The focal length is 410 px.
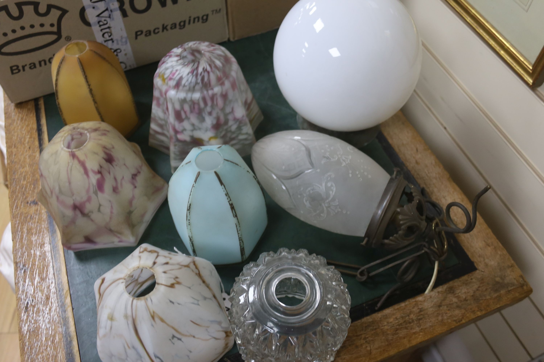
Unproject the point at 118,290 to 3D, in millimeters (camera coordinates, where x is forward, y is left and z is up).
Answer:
(323, 120, -86)

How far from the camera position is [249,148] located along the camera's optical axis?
0.48 m

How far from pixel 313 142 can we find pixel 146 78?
277mm

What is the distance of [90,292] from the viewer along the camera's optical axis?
410 millimetres

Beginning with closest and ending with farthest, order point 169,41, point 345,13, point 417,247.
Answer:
point 345,13
point 417,247
point 169,41

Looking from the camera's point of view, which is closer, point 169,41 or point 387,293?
point 387,293

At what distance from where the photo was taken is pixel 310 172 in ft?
1.30

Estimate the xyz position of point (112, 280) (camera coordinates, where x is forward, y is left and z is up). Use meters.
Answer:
(0.34, 0.13, -0.08)

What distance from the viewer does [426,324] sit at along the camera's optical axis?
1.28 feet

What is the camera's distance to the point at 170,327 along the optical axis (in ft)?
1.05

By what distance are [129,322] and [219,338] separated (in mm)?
78

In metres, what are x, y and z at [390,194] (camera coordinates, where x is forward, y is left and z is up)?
(0.36, -0.10, -0.01)

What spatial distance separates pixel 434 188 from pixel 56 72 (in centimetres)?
43

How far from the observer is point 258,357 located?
1.12ft

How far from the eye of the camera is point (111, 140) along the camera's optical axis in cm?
40

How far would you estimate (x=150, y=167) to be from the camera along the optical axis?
0.47 m

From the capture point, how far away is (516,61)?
1.26ft

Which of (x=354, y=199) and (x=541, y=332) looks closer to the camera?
(x=354, y=199)

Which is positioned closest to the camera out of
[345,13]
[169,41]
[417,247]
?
[345,13]

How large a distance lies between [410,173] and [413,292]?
141mm

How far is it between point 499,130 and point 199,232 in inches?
13.2

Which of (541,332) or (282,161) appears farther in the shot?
(541,332)
